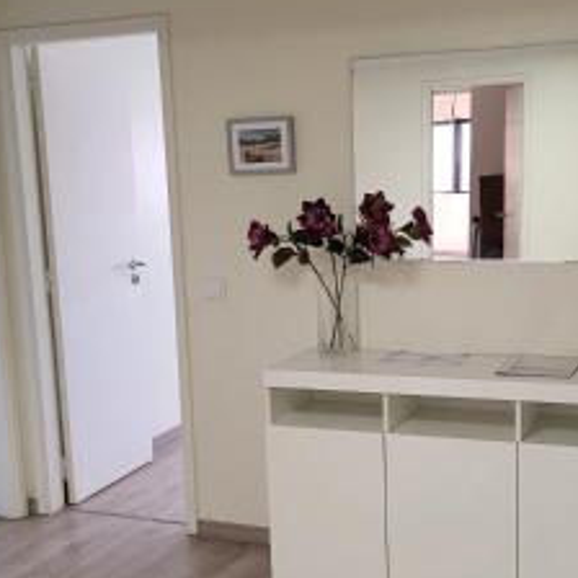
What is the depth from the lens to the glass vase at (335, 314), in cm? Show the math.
Edges: (337, 285), (341, 352)
Real span parallel to the image plane ≈ 25.5 cm
Span in the image = √((341 - 337)² + (352 - 285)²) = 67 px
Focal length ≈ 980 px
Depth = focal length × real span / span in the image = 980 × 25.5 / 67 = 373.0 cm
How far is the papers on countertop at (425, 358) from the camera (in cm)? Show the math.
Edges: (383, 356), (466, 360)
Real span parallel to the image plane ≈ 29.5 cm
Span in the image = √((466 - 383)² + (360 - 356)²) = 83 px
Depth = focal length × real span / span in the image = 980 × 29.5 / 83 = 348.3 cm
